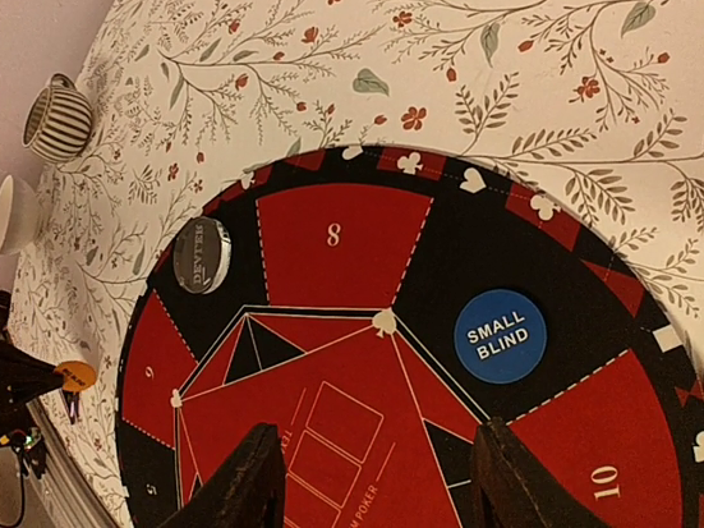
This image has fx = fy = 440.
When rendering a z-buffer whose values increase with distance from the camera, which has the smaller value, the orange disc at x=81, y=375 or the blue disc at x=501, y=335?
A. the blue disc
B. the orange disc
A
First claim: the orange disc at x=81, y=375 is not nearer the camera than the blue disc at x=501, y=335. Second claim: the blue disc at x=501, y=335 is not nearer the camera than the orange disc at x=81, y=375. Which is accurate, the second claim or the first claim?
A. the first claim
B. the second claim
A
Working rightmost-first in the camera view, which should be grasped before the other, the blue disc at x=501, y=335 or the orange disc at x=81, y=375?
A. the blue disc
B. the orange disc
A
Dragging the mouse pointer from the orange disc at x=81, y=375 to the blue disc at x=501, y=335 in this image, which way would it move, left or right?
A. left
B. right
B
